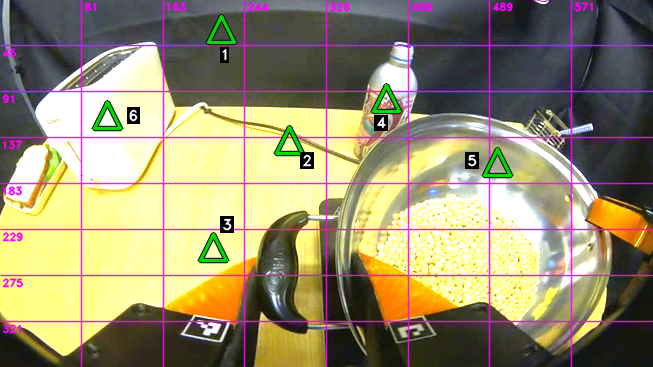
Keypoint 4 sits 27.6 centimeters from the camera.
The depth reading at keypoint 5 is 21.0 centimeters.
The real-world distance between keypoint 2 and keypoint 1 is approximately 30.9 centimeters.
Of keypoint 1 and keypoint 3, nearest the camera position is keypoint 3.
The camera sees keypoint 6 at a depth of 21.0 centimeters.
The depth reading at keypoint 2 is 39.2 centimeters.
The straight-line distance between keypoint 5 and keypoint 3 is 30.9 centimeters.
